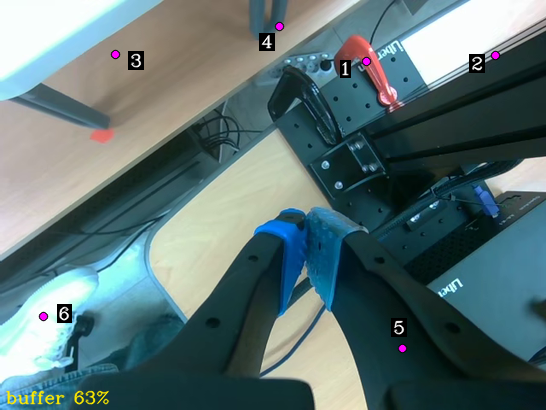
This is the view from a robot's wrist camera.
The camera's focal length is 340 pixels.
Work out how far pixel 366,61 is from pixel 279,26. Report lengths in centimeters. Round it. approximately 12 centimetres
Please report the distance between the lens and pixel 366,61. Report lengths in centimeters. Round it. approximately 41 centimetres
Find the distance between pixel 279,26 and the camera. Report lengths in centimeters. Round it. approximately 41 centimetres
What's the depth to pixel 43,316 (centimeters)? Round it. approximately 66 centimetres
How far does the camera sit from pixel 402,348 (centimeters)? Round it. approximately 8 centimetres
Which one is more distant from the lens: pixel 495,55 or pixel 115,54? pixel 115,54
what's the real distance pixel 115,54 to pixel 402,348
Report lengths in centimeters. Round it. approximately 47 centimetres
